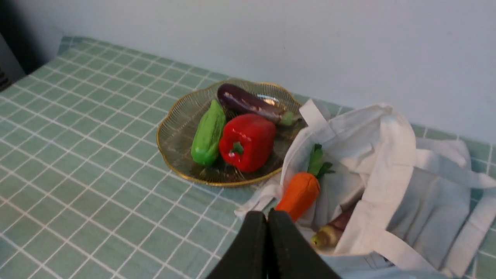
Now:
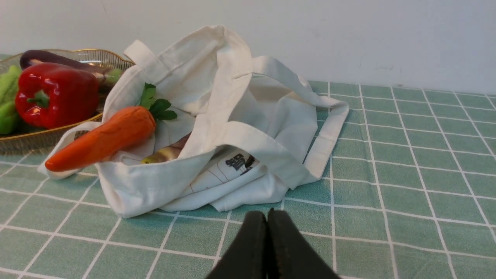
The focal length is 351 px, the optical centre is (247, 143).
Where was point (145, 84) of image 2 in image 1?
[315, 145]
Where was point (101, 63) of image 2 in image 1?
[278, 103]
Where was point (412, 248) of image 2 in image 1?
out of view
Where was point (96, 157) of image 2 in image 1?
hidden
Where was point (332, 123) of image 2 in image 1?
[485, 209]
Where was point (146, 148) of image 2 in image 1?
[310, 210]
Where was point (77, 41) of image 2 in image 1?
[257, 68]
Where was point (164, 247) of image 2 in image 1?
out of view
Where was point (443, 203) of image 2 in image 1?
out of view
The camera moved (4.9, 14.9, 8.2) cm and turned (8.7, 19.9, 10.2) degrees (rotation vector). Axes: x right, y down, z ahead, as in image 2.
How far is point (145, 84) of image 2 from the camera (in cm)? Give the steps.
In image 1: (315, 145)
Lens distortion: small
Corrected for the turn = (315, 145) rotated by (-8.7, -19.9, -10.2) degrees = (196, 198)
Shift in y = 198 - 84 = 114 px
Pixels from centre = 198 - 143 = 55 px
Depth = (focal length * move down - pixels from centre * move ahead) / shift = (351 * 14.9 - 55 * 8.2) / 114 = (5229.9 - 451) / 114 = 4778.9 / 114 = 41.9 cm
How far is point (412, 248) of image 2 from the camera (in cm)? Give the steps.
In image 1: out of view, so can't triangulate
Depth ~ 30.7 cm
